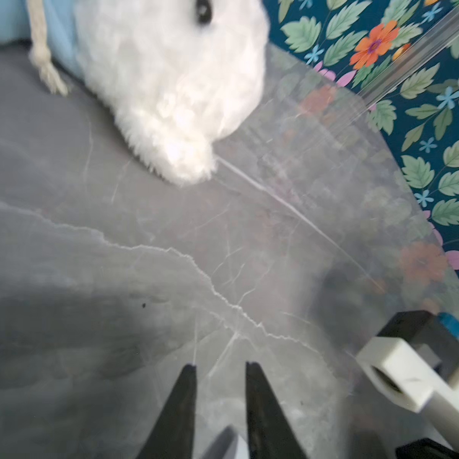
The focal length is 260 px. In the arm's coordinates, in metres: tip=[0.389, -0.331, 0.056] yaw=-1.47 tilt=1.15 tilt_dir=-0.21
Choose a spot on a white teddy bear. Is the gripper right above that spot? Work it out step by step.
White teddy bear: pixel (167, 59)
Where the gripper would land: (179, 384)
Gap right in the image ≈ -0.048 m
Gap up in the image ≈ 0.129 m
Image right, in the arm's axes = (cos(yaw), sin(yaw)) = (cos(-1.47), sin(-1.47)) = (0.101, -0.995)
Image up, in the arm's axes = (-sin(yaw), cos(yaw)) = (0.995, 0.101)
Move = gap right × image right + gap up × image up = -0.048 × (0.101, -0.995) + 0.129 × (0.995, 0.101) = (0.124, 0.061) m
Goal = tip + move = (0.389, -0.331) + (0.124, 0.061) = (0.513, -0.270) m
Length of the move = √(0.124² + 0.061²) = 0.138 m
Lined up (within 0.02 m)? 0.138 ≥ 0.02, so no
